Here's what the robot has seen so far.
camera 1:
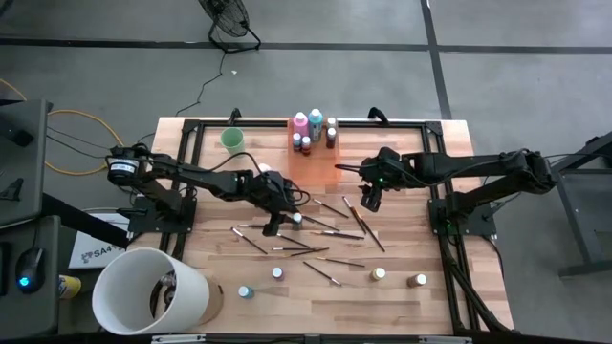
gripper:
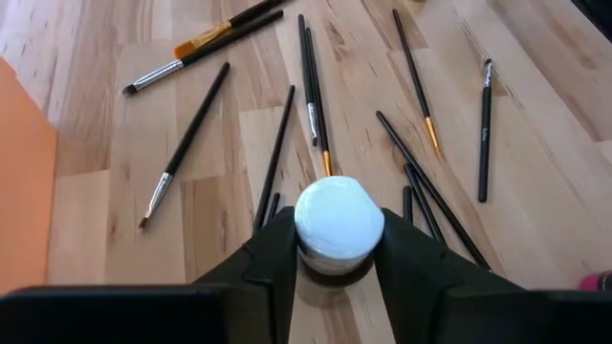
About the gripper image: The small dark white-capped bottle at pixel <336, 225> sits 91 millimetres from the camera.
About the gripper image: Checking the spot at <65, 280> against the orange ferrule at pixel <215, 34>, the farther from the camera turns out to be the orange ferrule at pixel <215, 34>.
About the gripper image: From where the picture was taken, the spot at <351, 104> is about 240 millimetres away.
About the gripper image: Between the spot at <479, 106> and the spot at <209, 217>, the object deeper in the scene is the spot at <479, 106>.
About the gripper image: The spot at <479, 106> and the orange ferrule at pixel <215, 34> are 225 millimetres apart.
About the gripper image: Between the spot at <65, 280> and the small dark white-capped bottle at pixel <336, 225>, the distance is 168 millimetres.
